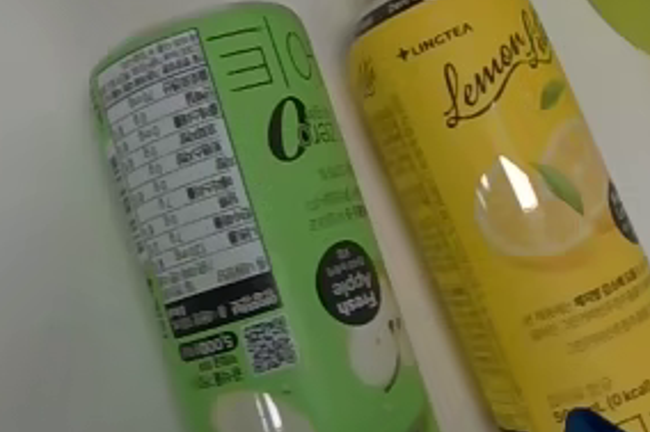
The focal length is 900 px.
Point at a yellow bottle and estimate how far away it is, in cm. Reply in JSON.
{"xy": [522, 229], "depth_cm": 26.5}
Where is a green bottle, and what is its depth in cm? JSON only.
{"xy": [268, 332], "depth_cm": 21.7}
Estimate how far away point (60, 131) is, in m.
0.267
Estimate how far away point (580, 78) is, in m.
0.373
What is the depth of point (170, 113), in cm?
22.4
